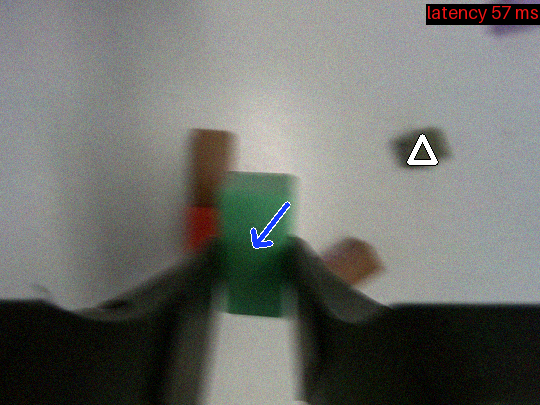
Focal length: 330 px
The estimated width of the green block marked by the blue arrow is 2.8 cm.
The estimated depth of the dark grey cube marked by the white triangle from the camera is 29.0 cm.
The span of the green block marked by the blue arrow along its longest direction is 6.4 cm.
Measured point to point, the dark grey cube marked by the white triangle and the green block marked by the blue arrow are 22.0 cm apart.
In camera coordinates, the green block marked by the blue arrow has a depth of 13.5 cm.
